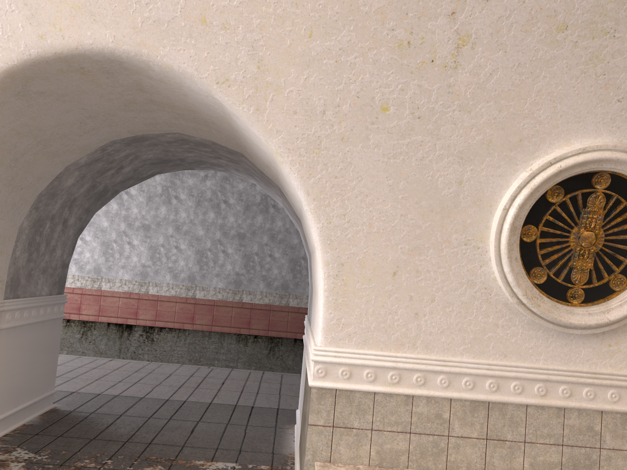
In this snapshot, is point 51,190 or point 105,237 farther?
point 105,237

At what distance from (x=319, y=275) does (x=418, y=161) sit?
96 cm

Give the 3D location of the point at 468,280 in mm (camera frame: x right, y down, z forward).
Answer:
(1006, 297, 3532)

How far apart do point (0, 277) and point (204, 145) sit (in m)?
2.12

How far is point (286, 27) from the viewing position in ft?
9.77

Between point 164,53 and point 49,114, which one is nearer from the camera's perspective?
point 164,53

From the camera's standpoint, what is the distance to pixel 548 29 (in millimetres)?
2943

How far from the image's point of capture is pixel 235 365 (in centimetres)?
1162

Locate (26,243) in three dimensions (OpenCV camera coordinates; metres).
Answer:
(-2.63, 0.08, 4.97)

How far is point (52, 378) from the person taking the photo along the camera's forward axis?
19.3 ft

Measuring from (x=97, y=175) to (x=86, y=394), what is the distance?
2.83m

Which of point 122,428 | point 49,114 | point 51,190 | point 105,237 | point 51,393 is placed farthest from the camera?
point 105,237

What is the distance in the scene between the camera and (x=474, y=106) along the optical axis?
319 cm

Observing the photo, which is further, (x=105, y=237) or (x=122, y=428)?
(x=105, y=237)

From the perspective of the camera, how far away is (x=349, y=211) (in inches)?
136

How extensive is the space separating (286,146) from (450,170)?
3.36 feet

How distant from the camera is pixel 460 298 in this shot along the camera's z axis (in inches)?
139

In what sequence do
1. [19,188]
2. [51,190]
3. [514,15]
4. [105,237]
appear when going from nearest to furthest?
[514,15]
[19,188]
[51,190]
[105,237]

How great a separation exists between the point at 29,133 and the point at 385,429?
128 inches

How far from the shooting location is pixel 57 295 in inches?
228

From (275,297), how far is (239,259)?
1.14m

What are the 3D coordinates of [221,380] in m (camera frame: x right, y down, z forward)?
(-1.37, 2.17, 8.09)

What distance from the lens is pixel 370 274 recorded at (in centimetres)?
351
